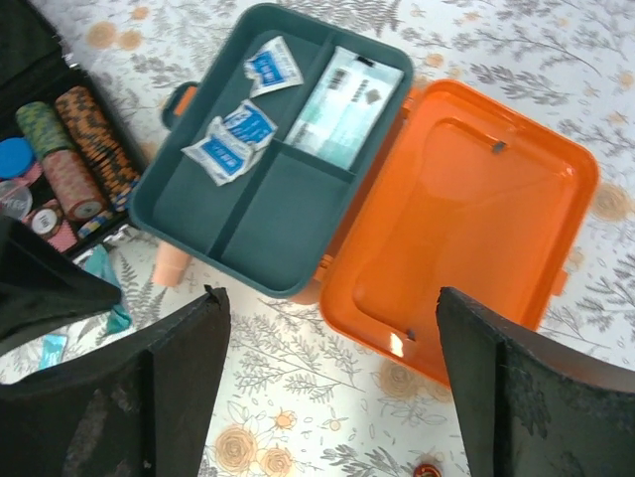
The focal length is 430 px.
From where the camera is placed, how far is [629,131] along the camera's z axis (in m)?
0.423

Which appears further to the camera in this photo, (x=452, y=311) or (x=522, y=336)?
(x=452, y=311)

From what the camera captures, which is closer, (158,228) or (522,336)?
(522,336)

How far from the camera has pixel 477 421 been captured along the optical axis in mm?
105

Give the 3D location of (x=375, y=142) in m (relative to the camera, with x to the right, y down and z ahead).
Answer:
(0.044, -0.072, 0.321)

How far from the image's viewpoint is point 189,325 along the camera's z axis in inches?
4.33

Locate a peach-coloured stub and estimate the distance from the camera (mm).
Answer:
[169, 266], 432 mm

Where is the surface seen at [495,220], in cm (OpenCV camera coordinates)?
(14.5, -1.5, 34.4)

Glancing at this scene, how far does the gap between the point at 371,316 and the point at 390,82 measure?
0.188 m

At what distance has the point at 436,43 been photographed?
477mm

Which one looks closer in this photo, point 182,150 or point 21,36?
point 182,150

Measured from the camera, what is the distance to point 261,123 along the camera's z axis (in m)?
0.359

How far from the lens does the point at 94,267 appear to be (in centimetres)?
43.3

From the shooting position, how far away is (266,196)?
0.349 metres

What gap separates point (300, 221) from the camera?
0.340 meters

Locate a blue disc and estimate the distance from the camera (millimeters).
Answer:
(10, 157), 493 millimeters

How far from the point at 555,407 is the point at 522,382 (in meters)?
0.012

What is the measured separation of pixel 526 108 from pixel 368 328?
302 mm

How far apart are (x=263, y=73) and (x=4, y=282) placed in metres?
0.254
